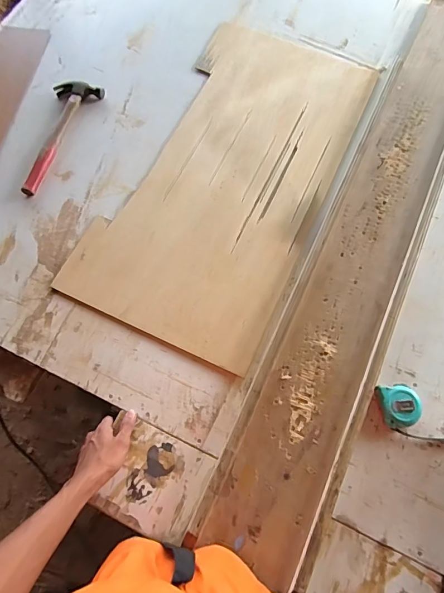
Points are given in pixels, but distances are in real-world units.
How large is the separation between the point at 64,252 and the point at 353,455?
653 millimetres

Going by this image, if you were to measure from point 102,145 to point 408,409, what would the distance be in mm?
808

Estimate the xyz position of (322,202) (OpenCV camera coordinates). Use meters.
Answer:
(0.209, -0.195, 0.808)

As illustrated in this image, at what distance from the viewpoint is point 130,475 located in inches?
24.93

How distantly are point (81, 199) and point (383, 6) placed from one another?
3.103 ft

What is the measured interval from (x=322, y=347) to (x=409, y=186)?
1.329ft

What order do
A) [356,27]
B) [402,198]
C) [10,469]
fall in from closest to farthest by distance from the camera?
[402,198] → [356,27] → [10,469]

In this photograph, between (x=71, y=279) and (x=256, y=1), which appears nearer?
(x=71, y=279)

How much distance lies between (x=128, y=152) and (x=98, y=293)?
1.127 ft

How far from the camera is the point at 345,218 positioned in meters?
0.78

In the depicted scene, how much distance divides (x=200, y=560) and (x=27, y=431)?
122.1cm

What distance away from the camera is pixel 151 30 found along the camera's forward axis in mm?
1020

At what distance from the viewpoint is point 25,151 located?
0.84 metres

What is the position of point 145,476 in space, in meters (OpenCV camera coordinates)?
(-0.125, 0.293, 0.635)

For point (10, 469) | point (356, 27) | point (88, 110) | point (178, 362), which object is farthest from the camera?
point (10, 469)

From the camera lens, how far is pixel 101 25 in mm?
1028

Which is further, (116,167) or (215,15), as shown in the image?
(215,15)

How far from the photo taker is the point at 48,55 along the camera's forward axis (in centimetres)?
97.1

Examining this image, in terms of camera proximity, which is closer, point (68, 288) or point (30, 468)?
point (68, 288)

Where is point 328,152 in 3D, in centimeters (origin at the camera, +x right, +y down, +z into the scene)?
(23.5, -31.9, 86.0)

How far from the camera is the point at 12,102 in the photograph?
35.57 inches

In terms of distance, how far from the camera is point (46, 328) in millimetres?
725

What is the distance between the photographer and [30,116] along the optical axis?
88.1 centimetres
